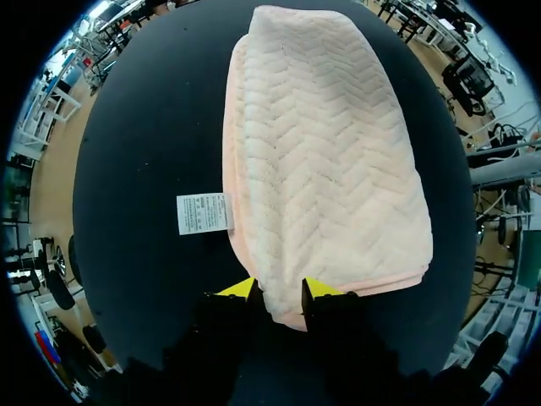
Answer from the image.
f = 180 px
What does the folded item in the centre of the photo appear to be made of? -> It appears to be made of soft, plush fabric.
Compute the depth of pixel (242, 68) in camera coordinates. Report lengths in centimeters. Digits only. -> 14.8
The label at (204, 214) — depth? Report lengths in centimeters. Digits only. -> 12.7
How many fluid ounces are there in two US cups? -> There are 16 US fluid ounces in two US cups.
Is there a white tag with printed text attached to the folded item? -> Yes, there is.
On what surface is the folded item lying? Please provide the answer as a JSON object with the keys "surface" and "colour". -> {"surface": "table", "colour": "black"}
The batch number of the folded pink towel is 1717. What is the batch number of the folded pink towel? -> 1717
